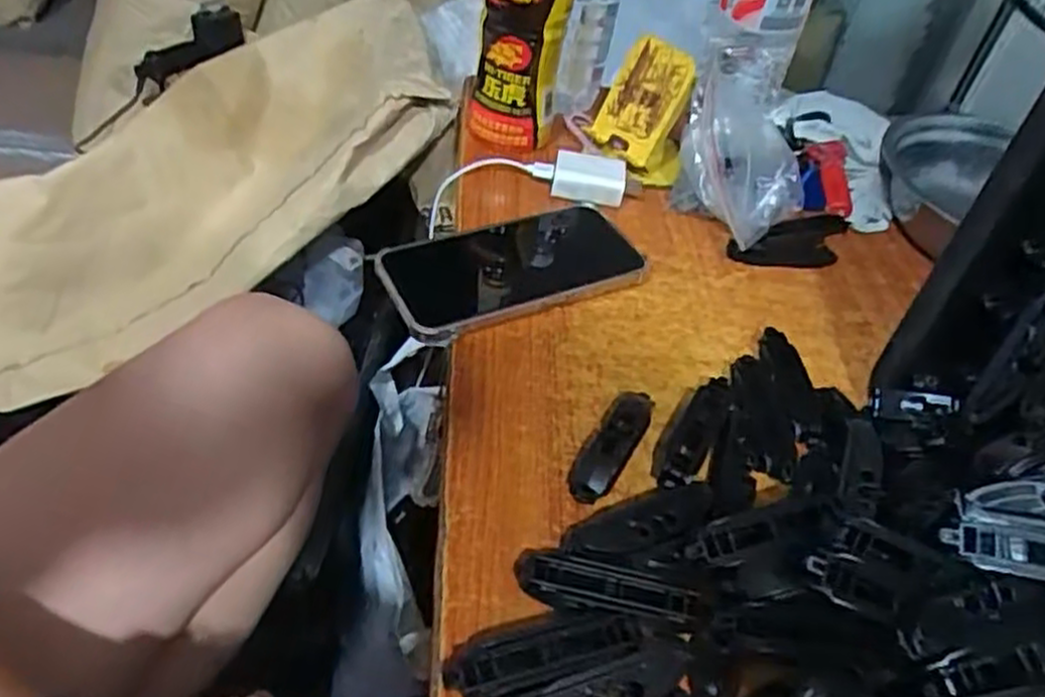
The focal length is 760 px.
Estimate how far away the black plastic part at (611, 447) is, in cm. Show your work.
Edges: (642, 392), (577, 501)
Actual size: about 6.6 cm
Apparent size = sqrt((642 - 577)^2 + (501 - 392)^2) = 127 px
Distance from the camera = focal length * actual size / apparent size = 760 * 6.6 / 127 = 39.5 cm
